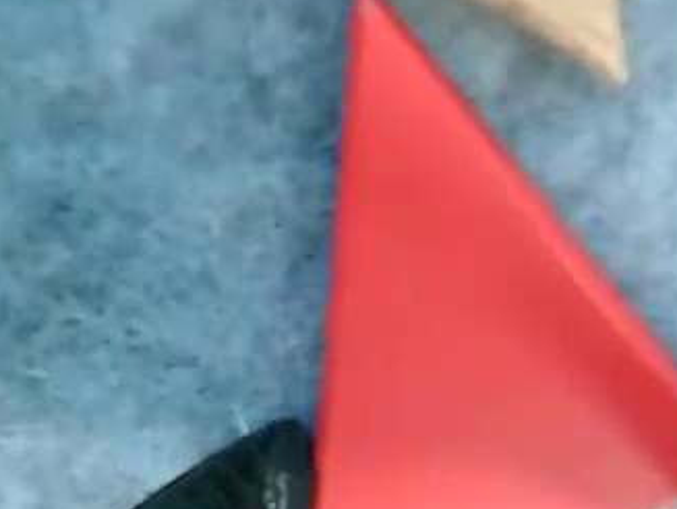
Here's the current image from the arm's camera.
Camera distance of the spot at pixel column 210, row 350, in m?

0.111 m from the camera.

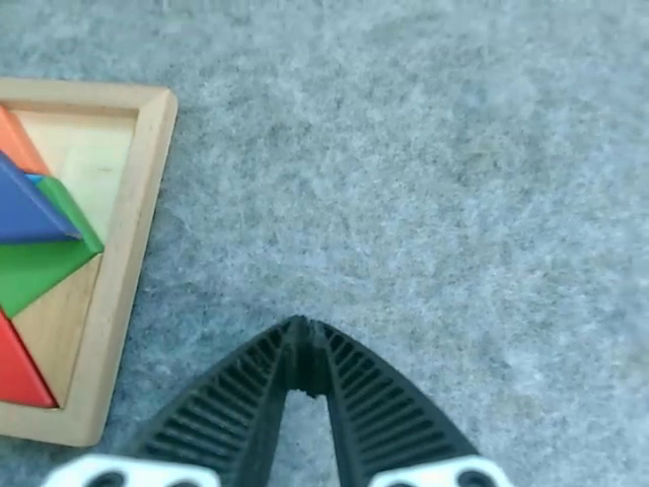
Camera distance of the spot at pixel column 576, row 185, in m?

0.151 m from the camera.

